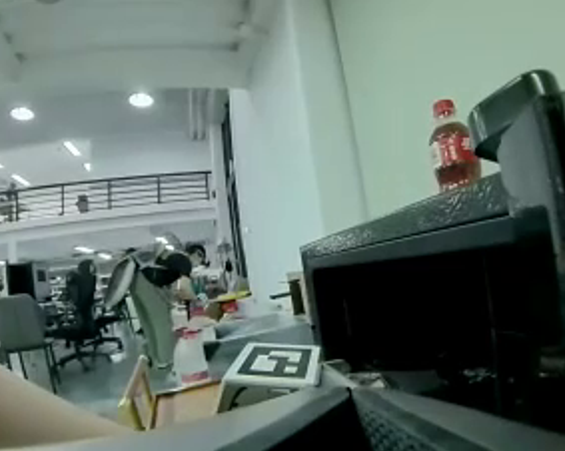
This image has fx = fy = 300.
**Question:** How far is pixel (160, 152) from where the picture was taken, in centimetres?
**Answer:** 500.0 centimetres

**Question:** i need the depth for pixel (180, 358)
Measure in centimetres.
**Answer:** 183.7 centimetres

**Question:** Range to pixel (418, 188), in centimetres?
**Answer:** 95.4 centimetres

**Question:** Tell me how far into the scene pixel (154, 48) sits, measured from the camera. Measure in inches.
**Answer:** 91.4 inches

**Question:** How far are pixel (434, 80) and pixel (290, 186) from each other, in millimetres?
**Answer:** 941 millimetres

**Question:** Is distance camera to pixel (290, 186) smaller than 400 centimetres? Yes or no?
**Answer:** yes

